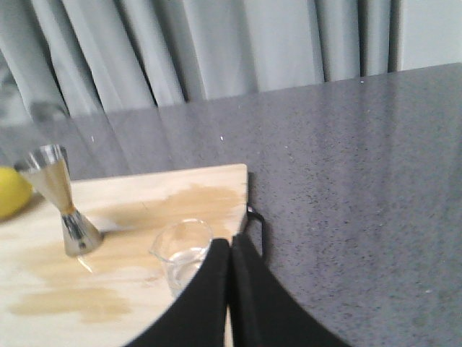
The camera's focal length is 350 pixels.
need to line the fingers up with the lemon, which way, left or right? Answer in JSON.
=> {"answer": "left"}
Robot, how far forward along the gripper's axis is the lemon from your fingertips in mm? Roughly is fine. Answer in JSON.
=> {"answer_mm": 313}
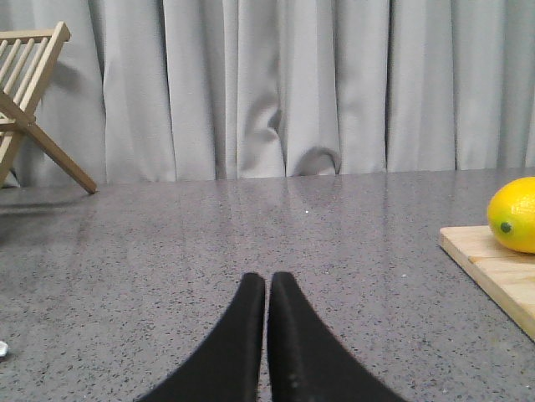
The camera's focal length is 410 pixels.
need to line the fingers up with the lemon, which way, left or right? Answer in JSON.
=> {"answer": "right"}
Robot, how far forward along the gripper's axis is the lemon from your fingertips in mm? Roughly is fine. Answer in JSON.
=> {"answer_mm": 205}
